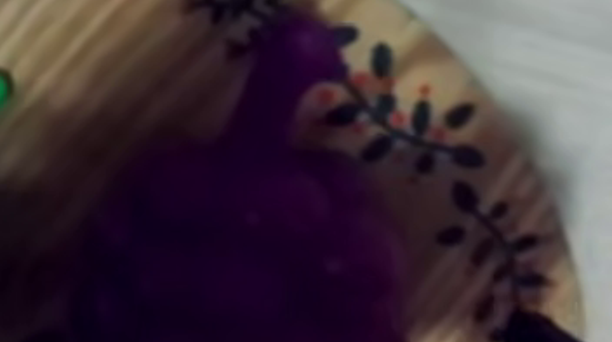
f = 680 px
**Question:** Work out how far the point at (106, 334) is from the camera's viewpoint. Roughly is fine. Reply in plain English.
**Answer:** The estimated depth of the point at (106, 334) from the camera is 0.11 metres.

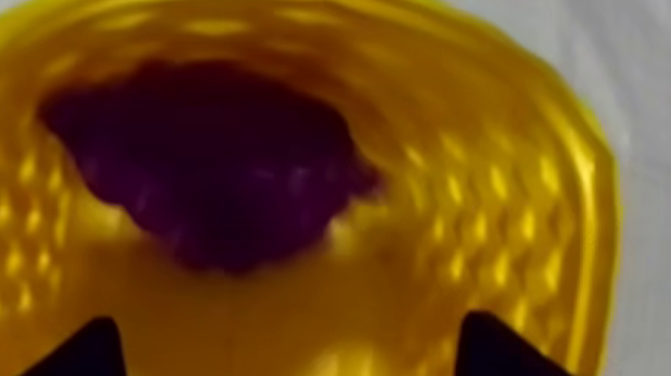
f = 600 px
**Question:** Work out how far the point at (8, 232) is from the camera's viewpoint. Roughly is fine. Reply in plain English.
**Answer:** The estimated depth of the point at (8, 232) from the camera is 0.14 metres.

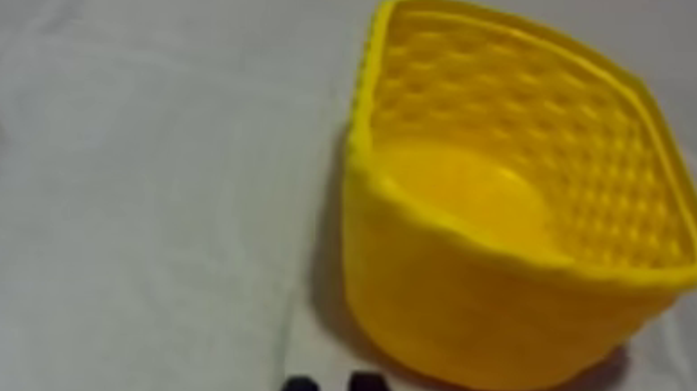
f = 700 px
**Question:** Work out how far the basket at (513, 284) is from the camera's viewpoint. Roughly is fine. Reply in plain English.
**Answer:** The estimated depth of the basket at (513, 284) from the camera is 0.26 metres.

